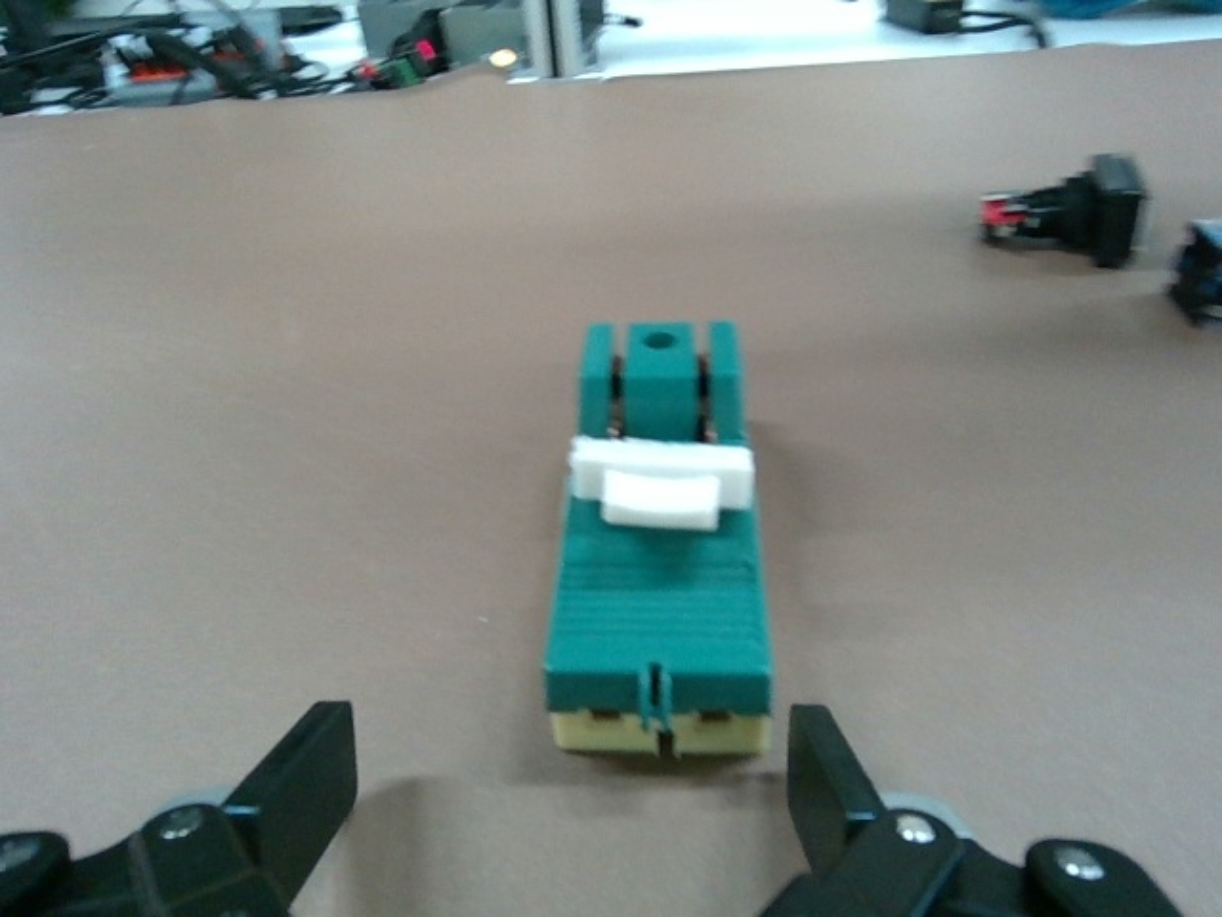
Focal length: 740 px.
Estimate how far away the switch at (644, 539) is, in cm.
16.2
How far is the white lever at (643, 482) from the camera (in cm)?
16.9
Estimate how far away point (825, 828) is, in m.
0.123
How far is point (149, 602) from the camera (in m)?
0.199
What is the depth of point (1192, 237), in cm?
27.9
